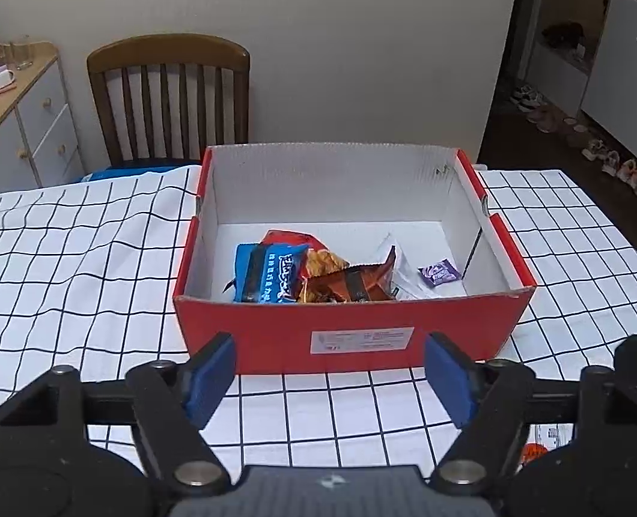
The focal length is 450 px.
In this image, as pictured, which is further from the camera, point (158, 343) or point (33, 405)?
point (158, 343)

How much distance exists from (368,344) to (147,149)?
1063 mm

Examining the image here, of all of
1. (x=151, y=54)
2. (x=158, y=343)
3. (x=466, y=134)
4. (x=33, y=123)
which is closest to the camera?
(x=158, y=343)

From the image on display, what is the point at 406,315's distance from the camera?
329 millimetres

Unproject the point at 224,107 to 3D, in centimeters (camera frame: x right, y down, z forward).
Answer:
(-24.8, -39.2, 111.0)

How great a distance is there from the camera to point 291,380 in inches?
15.21

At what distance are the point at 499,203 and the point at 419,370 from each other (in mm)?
303

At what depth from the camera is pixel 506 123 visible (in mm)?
2432

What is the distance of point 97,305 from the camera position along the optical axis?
0.430m

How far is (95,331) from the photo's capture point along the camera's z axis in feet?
1.323

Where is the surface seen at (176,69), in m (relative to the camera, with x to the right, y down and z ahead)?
(-0.375, -0.491, 1.064)

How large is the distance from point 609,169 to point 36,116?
8.426 ft

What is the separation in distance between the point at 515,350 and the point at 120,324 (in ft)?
1.294

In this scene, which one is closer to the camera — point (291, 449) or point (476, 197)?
point (291, 449)

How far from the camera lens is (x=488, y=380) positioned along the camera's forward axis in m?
0.101

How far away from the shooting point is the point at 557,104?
2.483m

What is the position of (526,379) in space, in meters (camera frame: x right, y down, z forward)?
(0.046, 0.028, 0.091)

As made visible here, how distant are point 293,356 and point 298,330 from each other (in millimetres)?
42

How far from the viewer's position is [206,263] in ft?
1.394

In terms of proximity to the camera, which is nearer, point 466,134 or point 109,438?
point 109,438

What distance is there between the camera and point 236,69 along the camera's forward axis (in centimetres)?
98.7

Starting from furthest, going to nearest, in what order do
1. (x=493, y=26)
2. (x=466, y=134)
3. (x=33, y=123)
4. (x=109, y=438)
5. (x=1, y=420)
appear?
(x=466, y=134)
(x=493, y=26)
(x=33, y=123)
(x=109, y=438)
(x=1, y=420)

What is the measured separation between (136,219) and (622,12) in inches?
100.33
